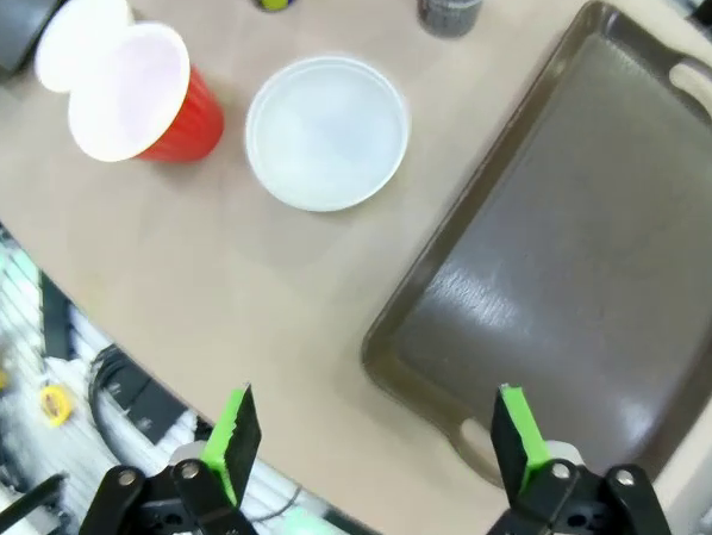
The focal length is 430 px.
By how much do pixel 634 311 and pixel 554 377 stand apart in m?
0.088

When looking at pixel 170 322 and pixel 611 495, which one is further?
pixel 170 322

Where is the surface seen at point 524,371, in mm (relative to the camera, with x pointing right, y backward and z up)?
(133, -318, -82)

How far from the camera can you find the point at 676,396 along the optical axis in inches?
11.82

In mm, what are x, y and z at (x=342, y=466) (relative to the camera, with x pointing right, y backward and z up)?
(-13, -341, -168)

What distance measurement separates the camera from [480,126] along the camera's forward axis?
0.322 m

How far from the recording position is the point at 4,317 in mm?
542

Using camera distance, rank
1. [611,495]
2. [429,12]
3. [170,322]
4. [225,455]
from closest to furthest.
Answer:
[611,495], [225,455], [429,12], [170,322]

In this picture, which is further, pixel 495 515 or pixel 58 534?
pixel 58 534

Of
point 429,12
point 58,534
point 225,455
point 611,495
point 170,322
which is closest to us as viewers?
point 611,495

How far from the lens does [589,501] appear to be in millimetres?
80

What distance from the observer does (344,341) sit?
33.7 cm

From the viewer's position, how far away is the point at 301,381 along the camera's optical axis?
0.342 meters

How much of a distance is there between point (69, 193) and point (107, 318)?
0.438 feet

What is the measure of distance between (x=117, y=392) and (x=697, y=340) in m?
0.673

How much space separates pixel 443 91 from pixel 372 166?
0.087 meters

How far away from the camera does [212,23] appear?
0.343 meters

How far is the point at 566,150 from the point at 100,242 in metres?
0.420

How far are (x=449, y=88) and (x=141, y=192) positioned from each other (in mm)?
281

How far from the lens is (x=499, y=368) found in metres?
0.320

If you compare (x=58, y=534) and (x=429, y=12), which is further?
(x=58, y=534)

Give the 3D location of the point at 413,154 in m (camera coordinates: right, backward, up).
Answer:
(0.045, -0.328, 0.089)

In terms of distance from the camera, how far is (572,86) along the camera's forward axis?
309 millimetres
